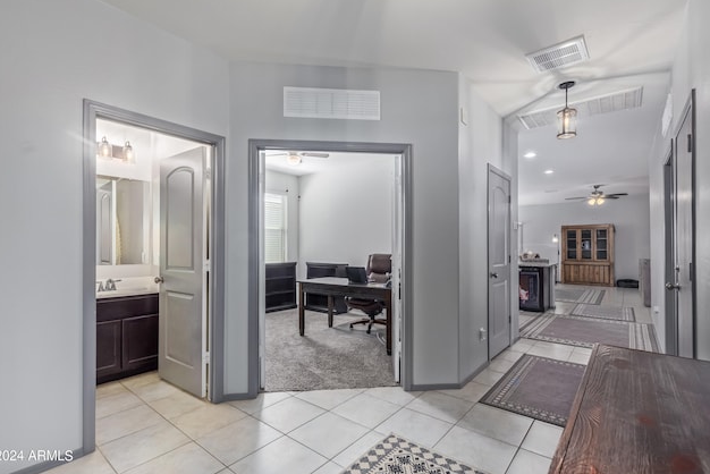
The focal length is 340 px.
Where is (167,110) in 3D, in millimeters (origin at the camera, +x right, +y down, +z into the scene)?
(-1335, -900, 2420)

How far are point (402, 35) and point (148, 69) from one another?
1.78 metres

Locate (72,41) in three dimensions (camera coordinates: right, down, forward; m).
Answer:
(-1.65, -1.14, 1.99)

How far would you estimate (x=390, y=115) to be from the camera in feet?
9.51

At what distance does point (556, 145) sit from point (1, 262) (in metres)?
6.18

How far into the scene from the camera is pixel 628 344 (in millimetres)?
4296

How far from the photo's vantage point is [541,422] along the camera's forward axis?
2432 mm

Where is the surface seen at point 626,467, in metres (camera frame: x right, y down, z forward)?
(0.52, 0.44, 0.66)

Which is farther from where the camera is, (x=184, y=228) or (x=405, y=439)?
(x=184, y=228)

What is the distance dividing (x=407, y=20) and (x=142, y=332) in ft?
11.6

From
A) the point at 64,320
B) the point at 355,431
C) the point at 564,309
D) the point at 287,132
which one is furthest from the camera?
the point at 564,309

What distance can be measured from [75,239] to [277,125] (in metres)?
1.59

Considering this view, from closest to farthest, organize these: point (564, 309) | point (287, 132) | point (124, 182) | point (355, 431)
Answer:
point (355, 431) < point (287, 132) < point (124, 182) < point (564, 309)

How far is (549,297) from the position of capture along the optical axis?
6.46m

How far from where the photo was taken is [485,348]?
3513 millimetres

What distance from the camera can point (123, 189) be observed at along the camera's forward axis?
3.69 m

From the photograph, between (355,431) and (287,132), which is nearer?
(355,431)

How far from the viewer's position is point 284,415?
253 cm

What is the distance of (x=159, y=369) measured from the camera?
323 centimetres

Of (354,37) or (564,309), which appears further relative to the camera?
(564,309)

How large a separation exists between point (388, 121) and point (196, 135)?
1531mm

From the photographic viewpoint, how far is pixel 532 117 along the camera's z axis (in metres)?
3.91

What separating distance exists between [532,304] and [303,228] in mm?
4687
